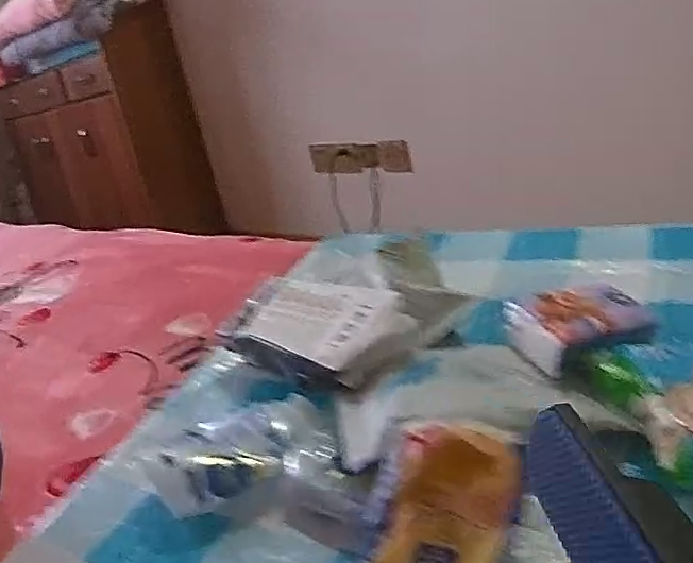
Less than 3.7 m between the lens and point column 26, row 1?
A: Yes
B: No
A

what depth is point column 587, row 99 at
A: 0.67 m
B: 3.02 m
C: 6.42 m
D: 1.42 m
D

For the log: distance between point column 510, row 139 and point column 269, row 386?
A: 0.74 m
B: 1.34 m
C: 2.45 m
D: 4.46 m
B

